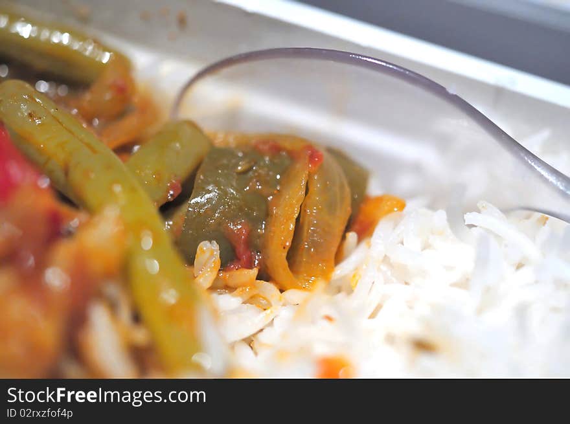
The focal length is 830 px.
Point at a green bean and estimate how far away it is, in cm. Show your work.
Pixel: (169, 159)
Opposite edges: (144, 190), (197, 127)
Size in pixels = √((197 − 144)² + (190 − 127)²) = 82 px
Actual size ≈ 1.5 cm
Distance from the camera = focal length × actual size ÷ size in pixels = 830 × 1.5 ÷ 82 = 15.2 cm
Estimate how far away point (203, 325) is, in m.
0.122
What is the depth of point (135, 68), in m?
0.181
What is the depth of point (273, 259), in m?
0.145
